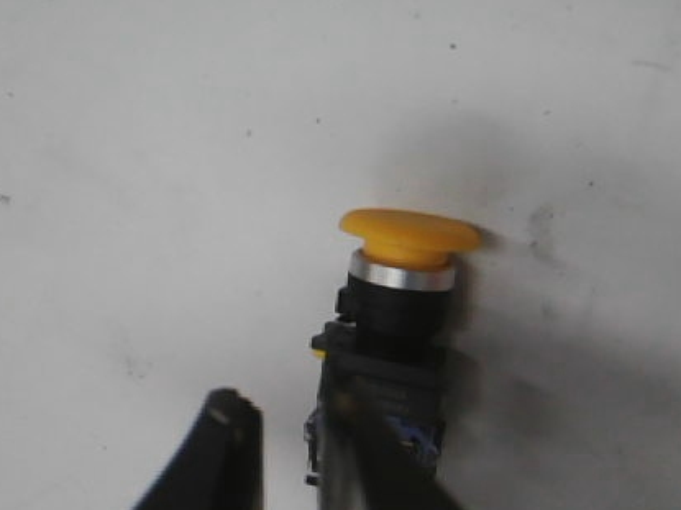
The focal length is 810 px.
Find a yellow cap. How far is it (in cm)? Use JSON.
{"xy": [406, 240], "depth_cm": 20.7}
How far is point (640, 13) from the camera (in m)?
0.216
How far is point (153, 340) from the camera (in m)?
0.258
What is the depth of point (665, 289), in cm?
22.0
